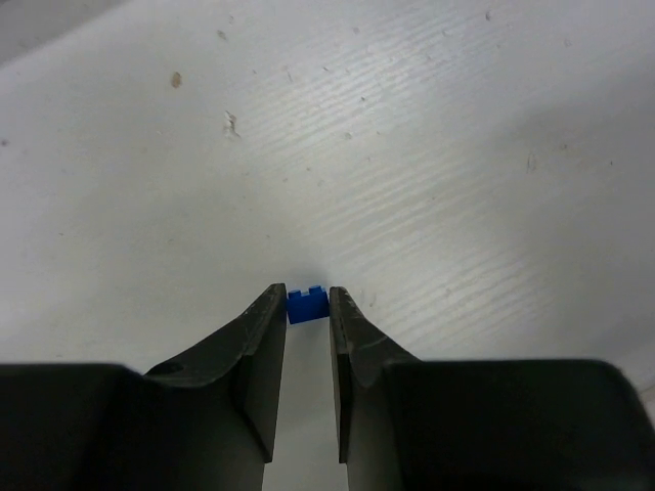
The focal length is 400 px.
### Calculate the distance from the spot at pixel <515, 425> to the spot at pixel <38, 129>. Give it in metres. Tell me briefly.
Best guess: 0.185 m.

### Calculate the distance from the spot at pixel <62, 70> to the spot at pixel <626, 31>. Give it in metres. Tell me briefly.
Best guess: 0.222 m.

### Calculate the distance from the spot at pixel <485, 260> to the spot at pixel <220, 323>. Give it in metres. Tell me briefly.
Best guess: 0.110 m.

### Are the camera and the spot at pixel <62, 70> separated by more than 0.1 m?
yes

### Find the depth of the spot at pixel <626, 31>. Give it in metres. Tell me briefly.
About 0.159 m.

### Say the depth of the spot at pixel <480, 336>. Give it in metres. Tell me briefly.
Estimated at 0.164 m.

### Could you estimate how far the spot at pixel <220, 323> is from the camera in metres? Tell me briefly.
Estimated at 0.160 m.

### Which is farther out, the spot at pixel <515, 425> or the spot at pixel <38, 129>? Answer in a sentence.
The spot at pixel <38, 129> is the more distant one.

